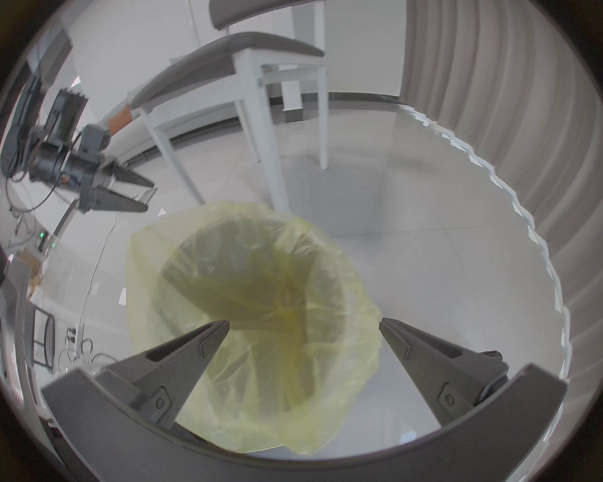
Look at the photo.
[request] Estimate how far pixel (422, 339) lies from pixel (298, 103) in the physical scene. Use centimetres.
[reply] 135.5 centimetres.
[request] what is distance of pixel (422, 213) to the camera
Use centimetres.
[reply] 47.8 centimetres.
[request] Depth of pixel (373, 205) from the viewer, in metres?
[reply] 0.514 metres.
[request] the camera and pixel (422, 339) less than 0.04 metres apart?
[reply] No.
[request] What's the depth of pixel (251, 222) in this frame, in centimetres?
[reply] 19.0 centimetres.
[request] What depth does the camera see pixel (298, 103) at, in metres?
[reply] 0.951 metres.
